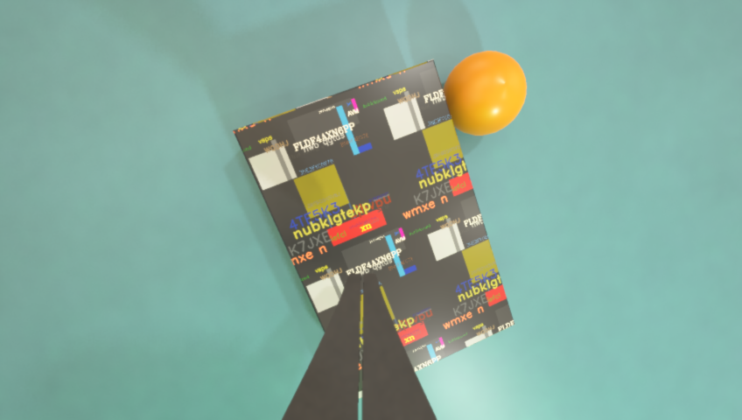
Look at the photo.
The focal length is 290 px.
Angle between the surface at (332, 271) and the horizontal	0°
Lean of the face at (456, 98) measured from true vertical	22°
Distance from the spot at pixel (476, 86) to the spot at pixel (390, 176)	5.6 cm
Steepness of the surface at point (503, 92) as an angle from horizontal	9°
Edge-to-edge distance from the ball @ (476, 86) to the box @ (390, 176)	0.5 cm
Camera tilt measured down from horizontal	78°
